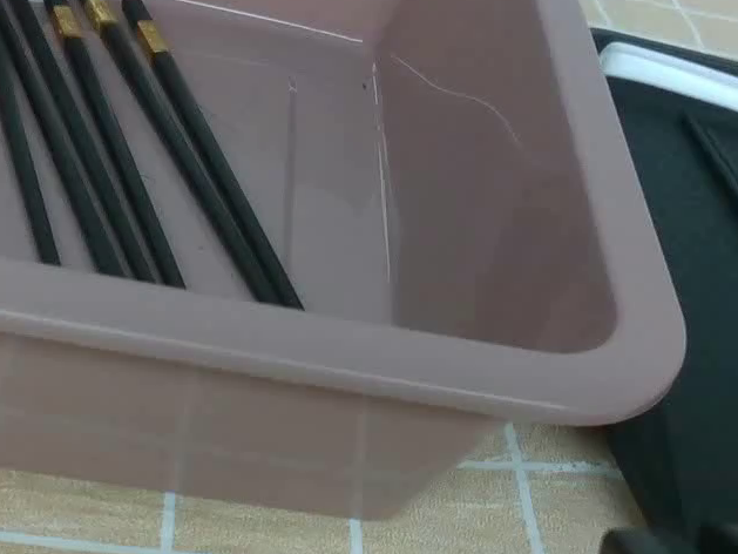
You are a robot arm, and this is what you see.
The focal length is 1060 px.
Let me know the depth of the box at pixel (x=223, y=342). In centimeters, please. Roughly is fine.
18 cm.
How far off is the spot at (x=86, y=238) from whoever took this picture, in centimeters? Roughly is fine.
31 cm.
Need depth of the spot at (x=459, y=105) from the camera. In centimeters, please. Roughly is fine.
34 cm.
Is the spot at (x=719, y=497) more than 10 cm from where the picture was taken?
Yes.
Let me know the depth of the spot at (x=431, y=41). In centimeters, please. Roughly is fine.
39 cm.
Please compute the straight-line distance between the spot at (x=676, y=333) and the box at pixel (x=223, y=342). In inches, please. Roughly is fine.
4 in.
